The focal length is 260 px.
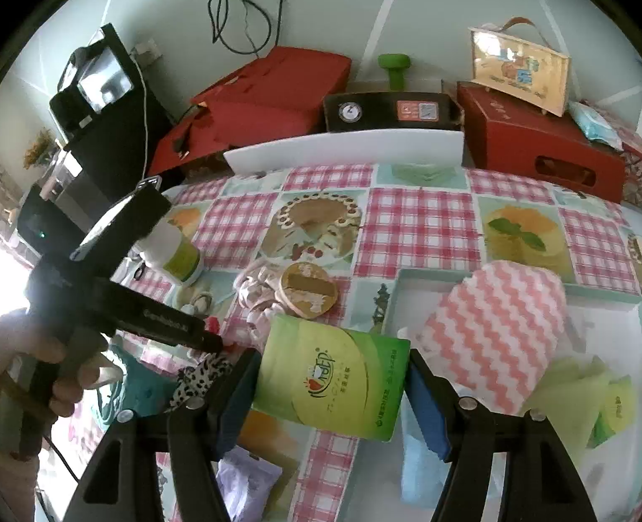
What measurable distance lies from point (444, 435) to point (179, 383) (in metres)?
0.196

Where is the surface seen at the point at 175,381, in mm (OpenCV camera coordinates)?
(-136, 107, 191)

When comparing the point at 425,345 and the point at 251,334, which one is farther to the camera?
the point at 251,334

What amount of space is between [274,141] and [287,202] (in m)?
0.143

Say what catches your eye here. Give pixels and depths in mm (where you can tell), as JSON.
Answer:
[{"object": "pink zigzag cloth", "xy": [496, 323], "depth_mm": 153}, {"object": "green tissue pack", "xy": [332, 378], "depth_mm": 92}, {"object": "tray", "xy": [595, 306]}]

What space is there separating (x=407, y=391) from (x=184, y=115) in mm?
837

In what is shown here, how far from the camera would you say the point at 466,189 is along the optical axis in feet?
0.857

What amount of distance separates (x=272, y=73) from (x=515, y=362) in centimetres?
55.7

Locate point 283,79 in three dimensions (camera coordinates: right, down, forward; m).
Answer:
(-0.070, -0.333, 0.381)

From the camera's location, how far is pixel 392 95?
0.957 ft

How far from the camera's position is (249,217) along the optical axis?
0.333m

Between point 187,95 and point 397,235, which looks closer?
point 397,235

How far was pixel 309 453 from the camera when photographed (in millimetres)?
156

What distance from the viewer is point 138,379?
14.7 cm

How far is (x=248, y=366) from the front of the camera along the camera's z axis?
0.298ft

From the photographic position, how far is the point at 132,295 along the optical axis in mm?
115

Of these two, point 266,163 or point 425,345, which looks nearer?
point 425,345

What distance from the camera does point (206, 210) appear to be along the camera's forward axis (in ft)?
1.239
